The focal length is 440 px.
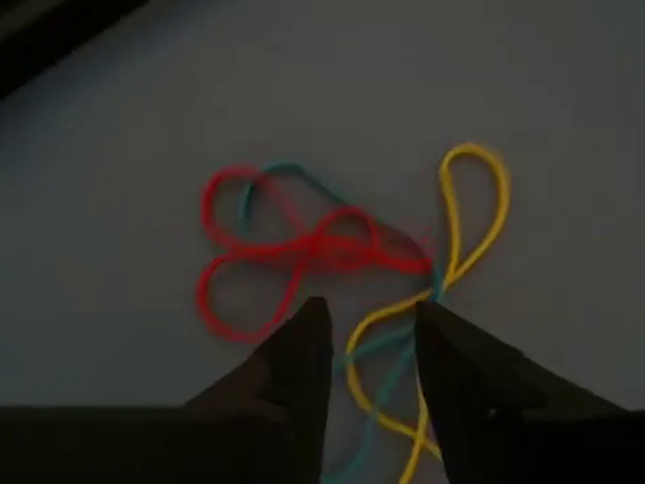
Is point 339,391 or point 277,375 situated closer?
point 277,375

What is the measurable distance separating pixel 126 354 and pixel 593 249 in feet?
0.527

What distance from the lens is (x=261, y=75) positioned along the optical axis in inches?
5.96

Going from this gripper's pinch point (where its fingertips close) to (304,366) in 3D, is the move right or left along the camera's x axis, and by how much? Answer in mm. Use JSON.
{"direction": "left", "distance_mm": 17}

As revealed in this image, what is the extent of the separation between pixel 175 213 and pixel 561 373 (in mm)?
140

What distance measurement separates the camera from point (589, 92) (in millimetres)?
148

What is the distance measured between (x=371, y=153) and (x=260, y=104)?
42 mm

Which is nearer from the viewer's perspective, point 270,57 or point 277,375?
point 277,375

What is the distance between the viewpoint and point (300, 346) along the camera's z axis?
0.077 m

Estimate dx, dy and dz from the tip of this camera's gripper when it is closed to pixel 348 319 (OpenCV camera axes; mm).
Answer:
(-5, 6, 36)

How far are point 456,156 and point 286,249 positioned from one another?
6.6cm

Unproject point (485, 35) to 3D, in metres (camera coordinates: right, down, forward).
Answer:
(0.057, -0.073, 0.151)

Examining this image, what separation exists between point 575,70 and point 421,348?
0.119 metres

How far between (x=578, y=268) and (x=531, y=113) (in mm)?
56

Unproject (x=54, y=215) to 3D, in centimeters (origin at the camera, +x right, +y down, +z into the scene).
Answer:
(-9.0, -0.9, 14.9)

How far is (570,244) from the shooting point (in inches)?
5.70

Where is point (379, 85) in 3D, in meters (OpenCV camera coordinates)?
(0.020, -0.054, 0.150)

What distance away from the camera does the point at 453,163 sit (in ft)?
0.485

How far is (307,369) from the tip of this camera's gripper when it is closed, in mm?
42

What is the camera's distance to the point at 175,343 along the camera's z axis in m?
0.145

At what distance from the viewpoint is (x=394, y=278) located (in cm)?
14.5

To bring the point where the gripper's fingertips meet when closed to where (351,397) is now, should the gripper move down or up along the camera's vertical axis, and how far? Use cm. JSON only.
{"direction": "down", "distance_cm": 3.1}

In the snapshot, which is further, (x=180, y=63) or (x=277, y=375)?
(x=180, y=63)

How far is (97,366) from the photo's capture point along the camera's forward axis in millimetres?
145

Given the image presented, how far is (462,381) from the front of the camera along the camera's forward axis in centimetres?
7.5
